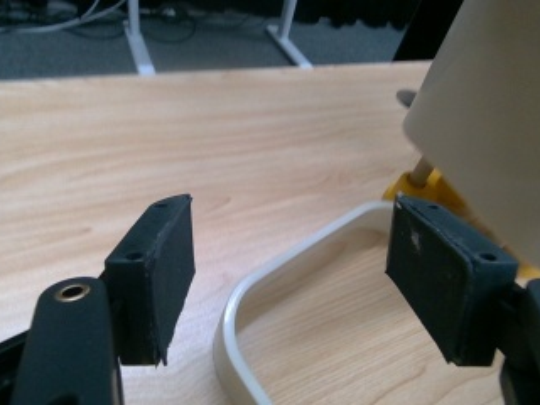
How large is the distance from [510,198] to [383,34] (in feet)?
8.103

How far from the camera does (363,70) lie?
46.8cm

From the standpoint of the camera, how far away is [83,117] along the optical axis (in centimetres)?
29.8

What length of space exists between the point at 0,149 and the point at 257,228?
195mm

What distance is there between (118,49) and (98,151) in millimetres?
1500

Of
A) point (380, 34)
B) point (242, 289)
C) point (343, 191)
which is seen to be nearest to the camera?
point (242, 289)

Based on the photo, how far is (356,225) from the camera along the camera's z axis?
11.04 inches

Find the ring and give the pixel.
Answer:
(252, 296)

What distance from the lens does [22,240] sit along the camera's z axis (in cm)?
21.6

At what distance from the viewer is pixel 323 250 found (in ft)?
0.867

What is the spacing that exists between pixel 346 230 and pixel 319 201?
35 mm

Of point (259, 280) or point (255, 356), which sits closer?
point (255, 356)

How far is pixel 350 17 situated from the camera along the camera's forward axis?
228.7 cm

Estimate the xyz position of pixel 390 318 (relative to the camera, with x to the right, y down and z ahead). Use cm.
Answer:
(7.8, 7.5, 24.0)

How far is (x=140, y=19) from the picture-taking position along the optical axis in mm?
1766

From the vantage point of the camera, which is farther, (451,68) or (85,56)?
(85,56)

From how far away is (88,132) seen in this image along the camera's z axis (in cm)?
28.8

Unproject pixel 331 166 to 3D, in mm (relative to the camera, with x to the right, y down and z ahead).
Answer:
(54, -32, 327)
